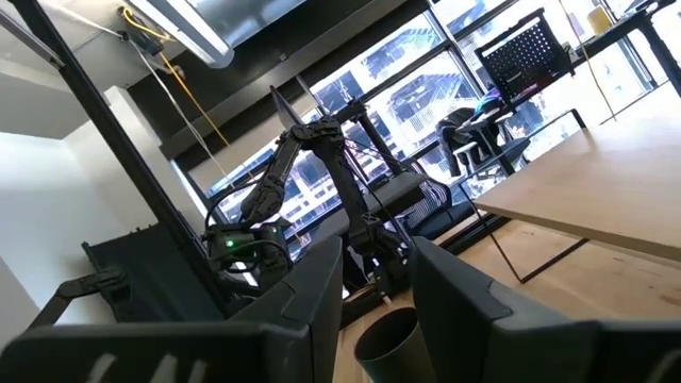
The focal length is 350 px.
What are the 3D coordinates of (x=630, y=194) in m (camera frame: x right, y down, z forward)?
(0.228, 0.002, 0.275)

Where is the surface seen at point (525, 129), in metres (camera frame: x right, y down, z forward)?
(1.652, -0.582, 3.188)

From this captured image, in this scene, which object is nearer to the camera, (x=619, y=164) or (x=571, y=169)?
(x=619, y=164)

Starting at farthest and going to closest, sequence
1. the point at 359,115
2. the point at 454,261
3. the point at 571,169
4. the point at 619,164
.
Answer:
the point at 359,115, the point at 571,169, the point at 619,164, the point at 454,261

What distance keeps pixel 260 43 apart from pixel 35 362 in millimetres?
3973

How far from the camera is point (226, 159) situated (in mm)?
3717

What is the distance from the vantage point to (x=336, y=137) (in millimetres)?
783

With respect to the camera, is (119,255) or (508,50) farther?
(119,255)

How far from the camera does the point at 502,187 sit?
0.491 m

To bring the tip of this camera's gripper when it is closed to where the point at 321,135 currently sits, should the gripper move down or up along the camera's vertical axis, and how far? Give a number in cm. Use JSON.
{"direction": "up", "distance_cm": 14.3}

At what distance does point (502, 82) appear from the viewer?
7.599 ft

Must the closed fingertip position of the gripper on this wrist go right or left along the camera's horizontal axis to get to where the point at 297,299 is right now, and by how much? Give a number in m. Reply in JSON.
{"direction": "left", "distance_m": 0.020}

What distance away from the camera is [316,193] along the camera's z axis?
3.571m

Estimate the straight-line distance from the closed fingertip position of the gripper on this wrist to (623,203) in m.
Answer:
0.260

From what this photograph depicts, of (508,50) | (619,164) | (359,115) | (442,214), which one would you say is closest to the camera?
(619,164)

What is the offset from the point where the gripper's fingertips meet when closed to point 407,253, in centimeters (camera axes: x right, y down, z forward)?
(12.4, 12.2, 67.0)

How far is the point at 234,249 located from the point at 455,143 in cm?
332.7

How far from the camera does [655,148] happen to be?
1.042 feet

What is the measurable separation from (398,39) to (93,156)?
3326 mm

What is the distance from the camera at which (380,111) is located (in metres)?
3.686

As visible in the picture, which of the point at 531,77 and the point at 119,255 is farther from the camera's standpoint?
the point at 119,255

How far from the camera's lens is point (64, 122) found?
10.503 ft

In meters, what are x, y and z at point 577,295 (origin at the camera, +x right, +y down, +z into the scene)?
(0.290, 0.130, 0.430)

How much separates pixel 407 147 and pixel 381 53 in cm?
103.2

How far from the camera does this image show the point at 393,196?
1.123 m

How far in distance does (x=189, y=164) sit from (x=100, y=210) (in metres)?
0.930

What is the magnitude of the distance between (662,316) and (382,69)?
11.903 ft
